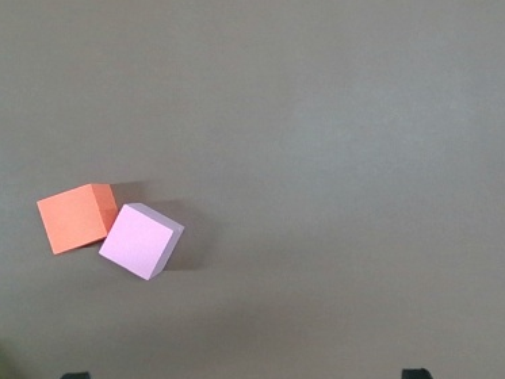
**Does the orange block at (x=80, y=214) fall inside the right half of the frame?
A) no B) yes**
A

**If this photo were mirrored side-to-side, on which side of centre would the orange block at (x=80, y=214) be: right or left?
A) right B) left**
A

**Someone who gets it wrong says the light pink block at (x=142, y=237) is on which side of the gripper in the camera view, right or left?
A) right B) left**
A

